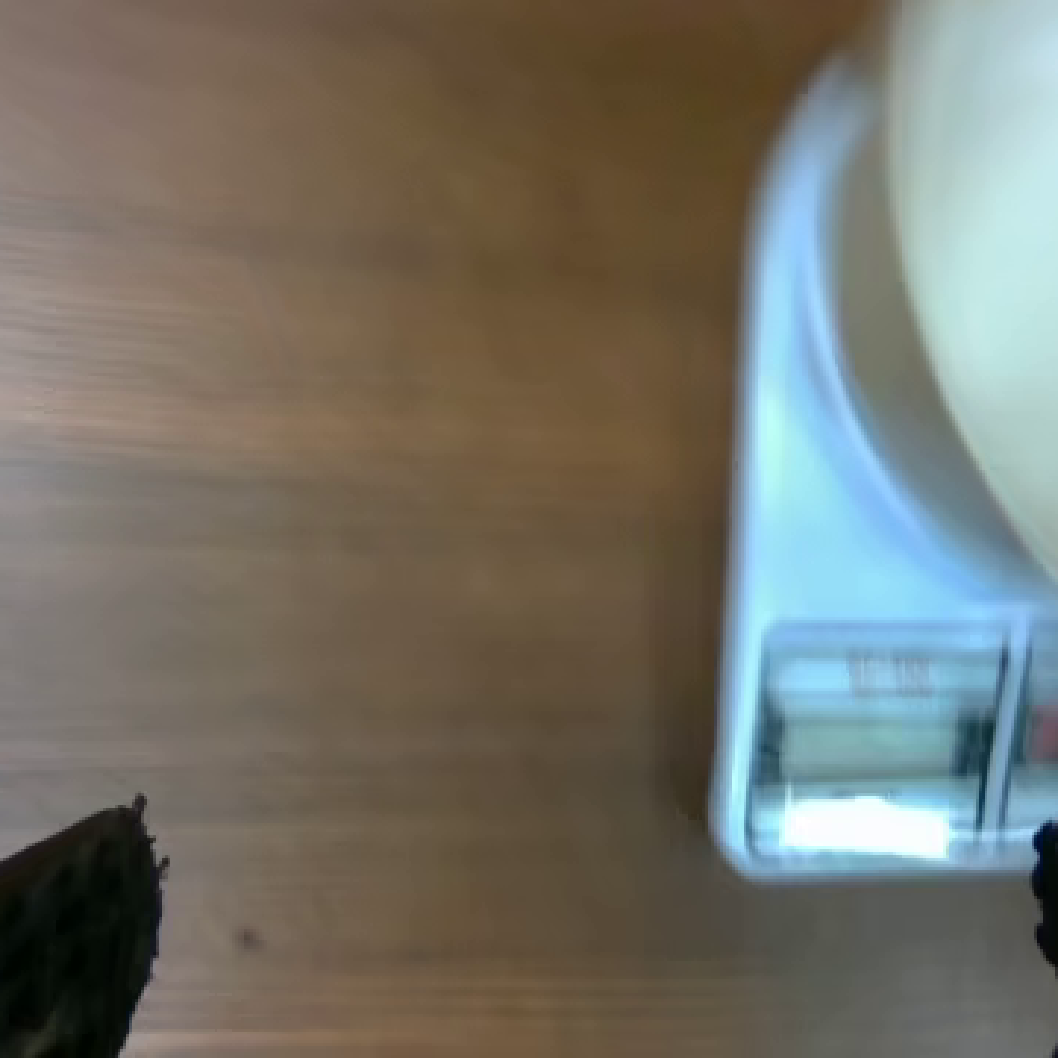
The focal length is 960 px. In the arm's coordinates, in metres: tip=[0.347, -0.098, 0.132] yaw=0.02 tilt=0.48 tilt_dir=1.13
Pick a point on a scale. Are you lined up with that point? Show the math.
Scale: pixel (944, 715)
Going straight down, the gripper lands at: (488, 653)
Gap right in the image ≈ 0.114 m
Gap up in the image ≈ -0.016 m
Image right, in the arm's axes = (cos(yaw), sin(yaw)) = (cos(0.02), sin(0.02)) = (1.000, 0.020)
Image up, in the arm's axes = (-sin(yaw), cos(yaw)) = (-0.020, 1.000)
Move = gap right * image right + gap up * image up = 0.114 * (1.000, 0.020) + (-0.016) * (-0.020, 1.000) = (0.114, -0.014) m
New position = tip + move = (0.347, -0.098) + (0.114, -0.014) = (0.461, -0.112) m
Length of the move = sqrt(0.114^2 + (-0.014)^2) = 0.115 m
Lined up (within 0.02 m)? 0.115 >= 0.02, so no
